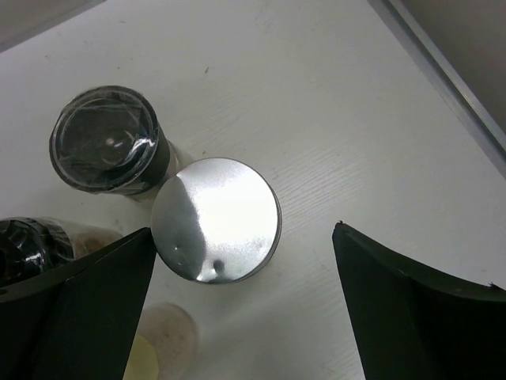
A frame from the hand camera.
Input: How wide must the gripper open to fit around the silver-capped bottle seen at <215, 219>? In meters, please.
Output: About 0.053 meters, judging by the image.
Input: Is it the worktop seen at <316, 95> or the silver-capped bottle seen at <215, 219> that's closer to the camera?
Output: The silver-capped bottle is closer.
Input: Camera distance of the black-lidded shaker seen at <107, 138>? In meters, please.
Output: The black-lidded shaker seen at <107, 138> sits about 0.172 meters away.
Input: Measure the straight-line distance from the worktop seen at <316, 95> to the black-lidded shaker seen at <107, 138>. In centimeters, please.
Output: Roughly 21.2 centimeters in a straight line.
